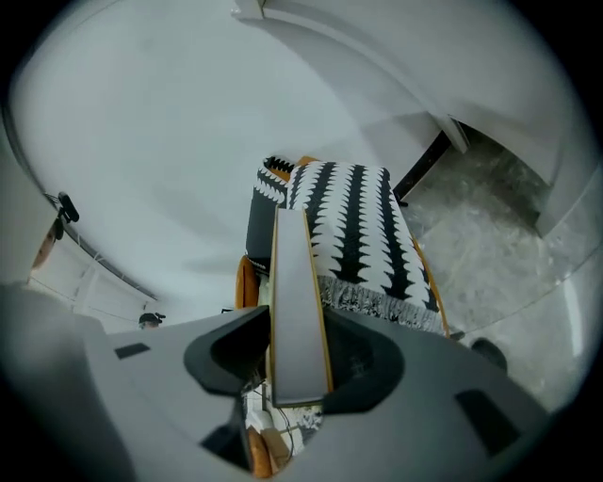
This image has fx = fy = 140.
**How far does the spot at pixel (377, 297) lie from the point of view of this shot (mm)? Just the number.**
140

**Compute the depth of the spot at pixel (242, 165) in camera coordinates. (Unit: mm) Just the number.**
439

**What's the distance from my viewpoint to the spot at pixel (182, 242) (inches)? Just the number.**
30.4

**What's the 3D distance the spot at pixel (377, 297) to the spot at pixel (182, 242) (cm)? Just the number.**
102.9

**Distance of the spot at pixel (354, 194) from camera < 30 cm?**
yes

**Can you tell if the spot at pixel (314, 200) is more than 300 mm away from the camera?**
no

